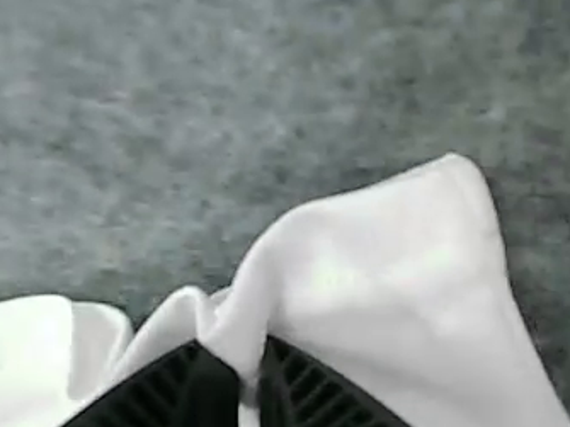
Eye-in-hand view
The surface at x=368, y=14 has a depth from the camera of 4.0 inches.
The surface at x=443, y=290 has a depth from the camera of 4.6 inches.
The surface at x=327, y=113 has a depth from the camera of 4.4 inches.
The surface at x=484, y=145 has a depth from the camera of 4.4 inches.
